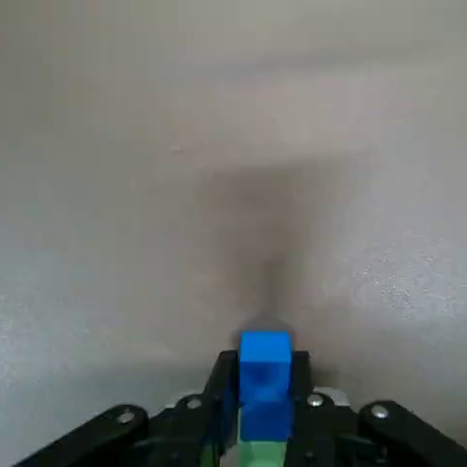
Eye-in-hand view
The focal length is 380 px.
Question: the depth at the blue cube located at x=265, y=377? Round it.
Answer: Somewhere near 13 cm.

